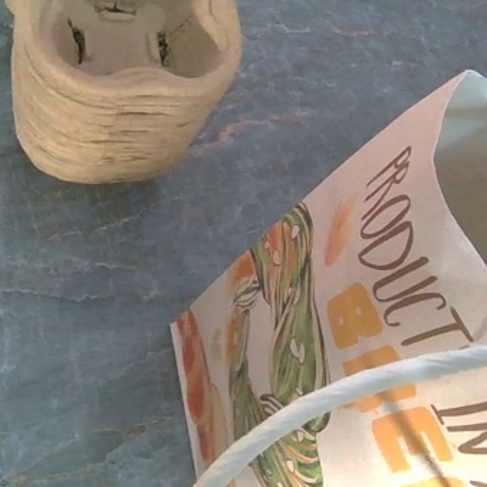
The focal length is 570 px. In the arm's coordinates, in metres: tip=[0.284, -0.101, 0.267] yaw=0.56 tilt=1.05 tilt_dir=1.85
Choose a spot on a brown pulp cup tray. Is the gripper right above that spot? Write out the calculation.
Brown pulp cup tray: at (127, 26)
Where the gripper would land: (63, 480)
Offset right in the image ~ -0.015 m (measured in the arm's xy plane; from this camera angle, the point appears right of the landing spot)
Offset up in the image ~ 0.219 m
Image right, in the arm's axes = (cos(yaw), sin(yaw)) = (cos(0.56), sin(0.56)) = (0.847, 0.531)
Image up, in the arm's axes = (-sin(yaw), cos(yaw)) = (-0.531, 0.847)
Move = offset right * image right + offset up * image up = -0.015 * (0.847, 0.531) + 0.219 * (-0.531, 0.847) = (-0.129, 0.178) m
Goal = tip + move = (0.284, -0.101) + (-0.129, 0.178) = (0.155, 0.077) m
Distance to move = sqrt((-0.129)**2 + 0.178**2) = 0.220 m
Lined up (within 0.02 m)? 0.220 >= 0.02, so no
